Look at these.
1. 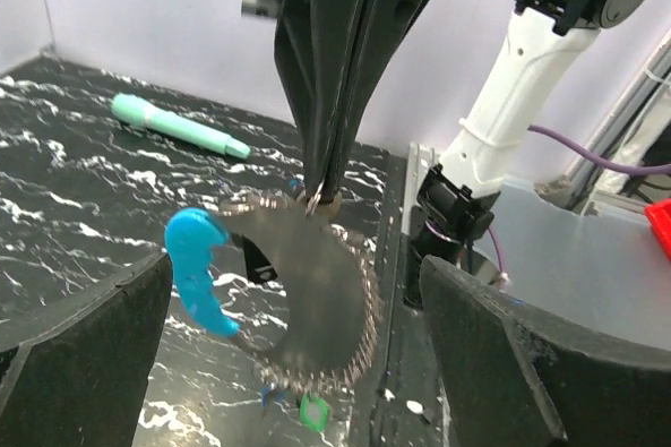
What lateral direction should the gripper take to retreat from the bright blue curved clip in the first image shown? right
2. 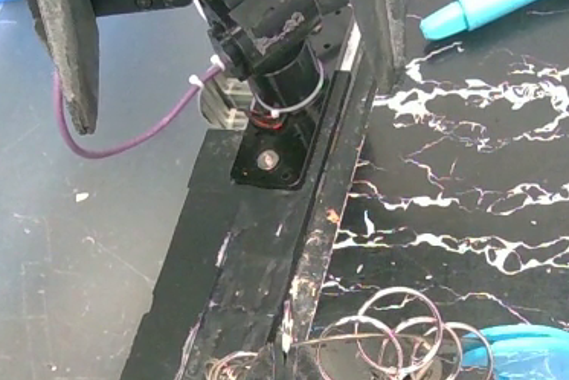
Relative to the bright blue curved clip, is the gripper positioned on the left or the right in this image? left
